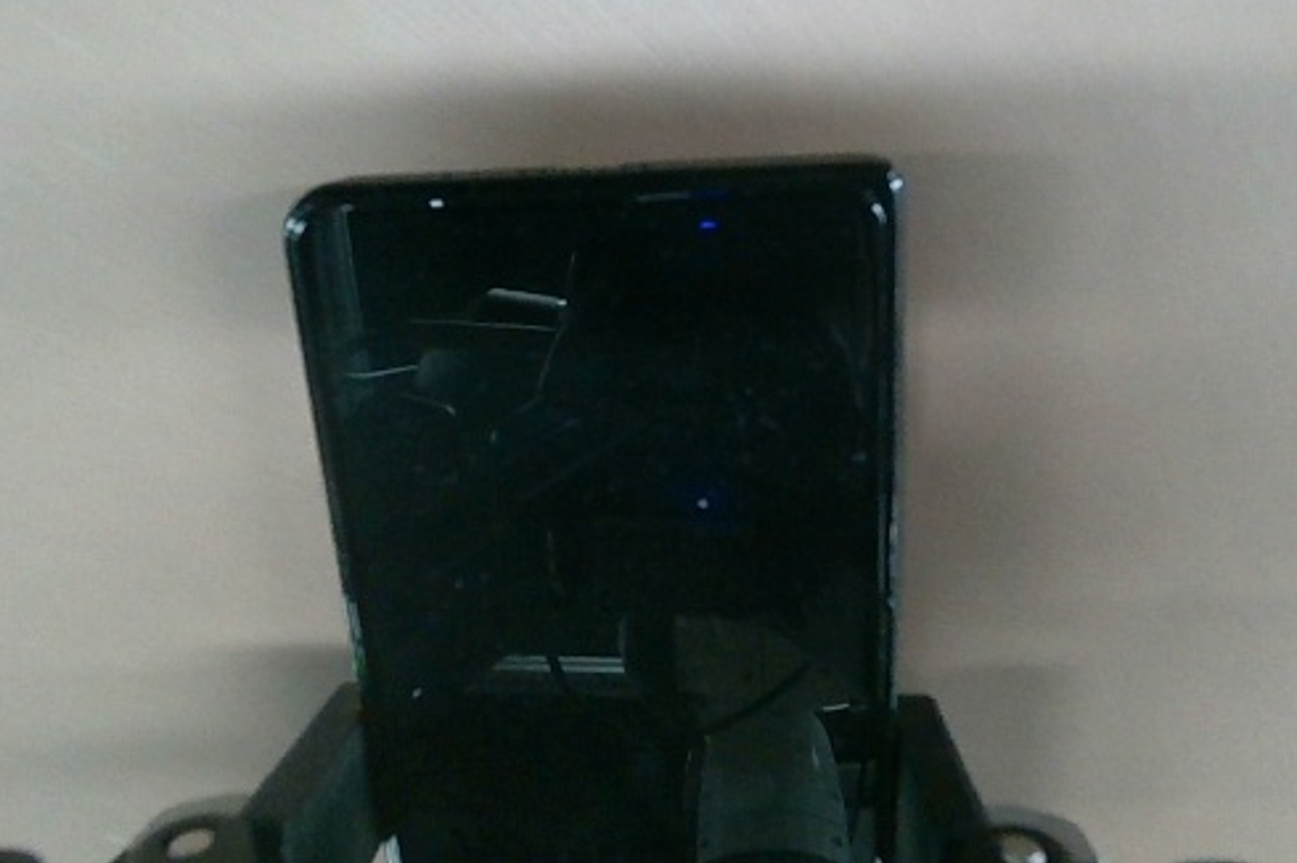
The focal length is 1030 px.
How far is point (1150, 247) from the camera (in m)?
0.14
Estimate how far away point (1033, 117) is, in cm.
13.2
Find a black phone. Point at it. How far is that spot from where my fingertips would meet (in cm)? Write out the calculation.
Where the fingertips would meet: pixel (646, 731), depth ~ 16.4 cm
Black phone: pixel (604, 387), depth ~ 12.1 cm
Ahead = object depth - fingertip depth = 12.1 - 16.4 = -4.3 cm
Right of the fingertips ~ -0.2 cm
Down from the fingertips ~ -5.6 cm
Distance = sqrt(ahead**2 + right**2 + down**2) = sqrt((-4.3)**2 + (-0.2)**2 + (-5.6)**2) = 7.1 cm
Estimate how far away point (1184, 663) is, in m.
0.15
